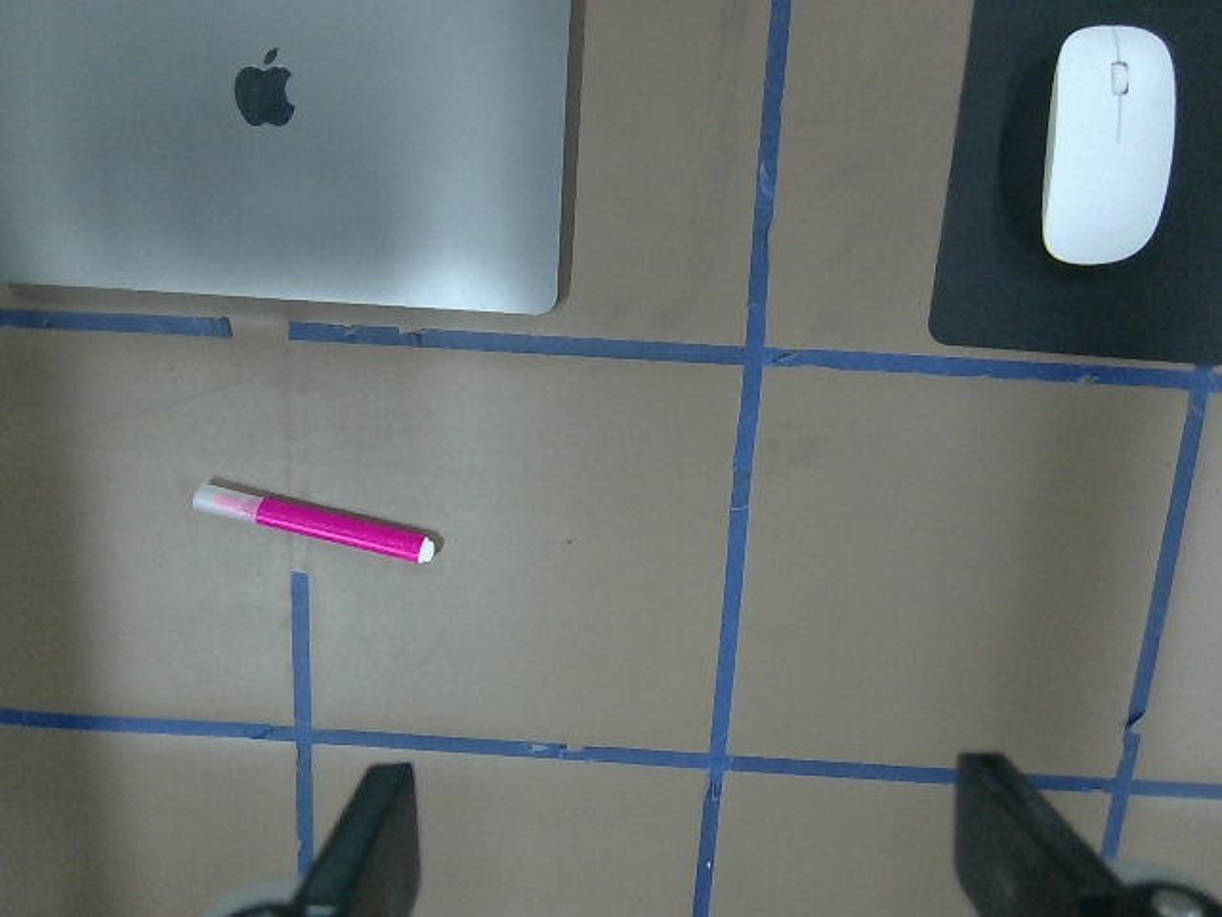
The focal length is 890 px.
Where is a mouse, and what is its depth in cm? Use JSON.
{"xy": [1110, 151], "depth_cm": 41.7}
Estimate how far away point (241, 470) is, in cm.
48.1
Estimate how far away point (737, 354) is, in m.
0.466
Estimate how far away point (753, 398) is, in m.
0.470
